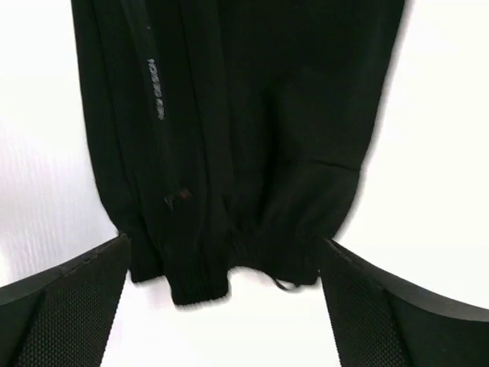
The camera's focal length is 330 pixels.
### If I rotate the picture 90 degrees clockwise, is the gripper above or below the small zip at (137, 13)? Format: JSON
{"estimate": "below"}

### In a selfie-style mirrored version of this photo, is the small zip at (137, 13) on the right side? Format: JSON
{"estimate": "yes"}

